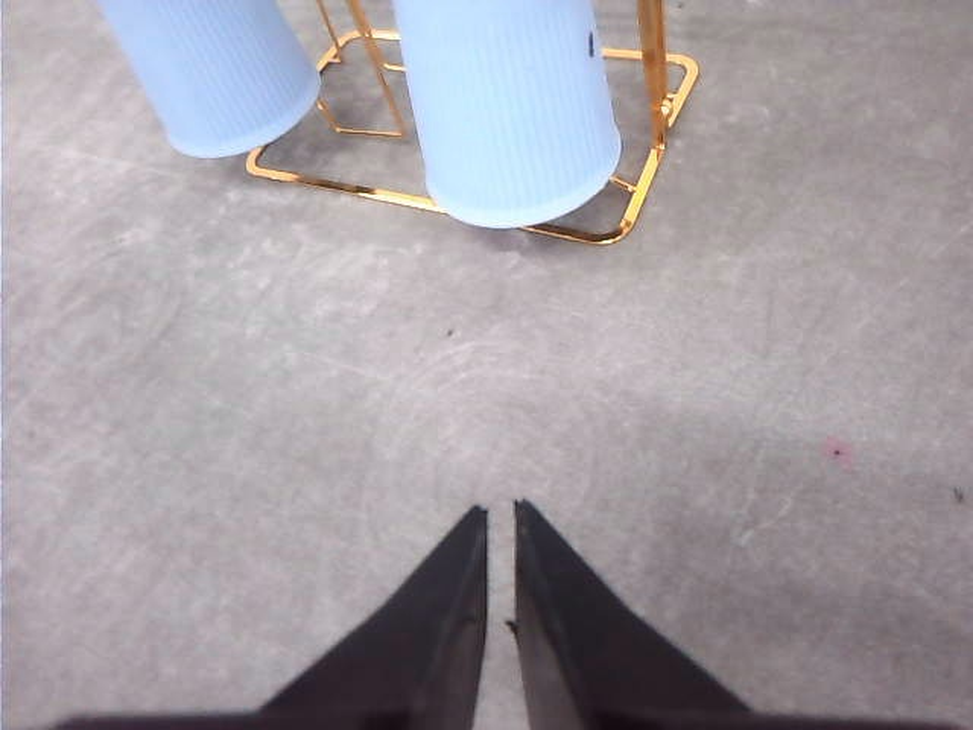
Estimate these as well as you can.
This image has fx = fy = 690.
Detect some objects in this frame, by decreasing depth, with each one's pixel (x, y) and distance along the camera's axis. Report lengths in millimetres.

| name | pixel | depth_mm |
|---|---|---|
| gold wire rack | [663, 108] | 313 |
| light blue cup | [221, 78] | 308 |
| light blue cup | [511, 99] | 235 |

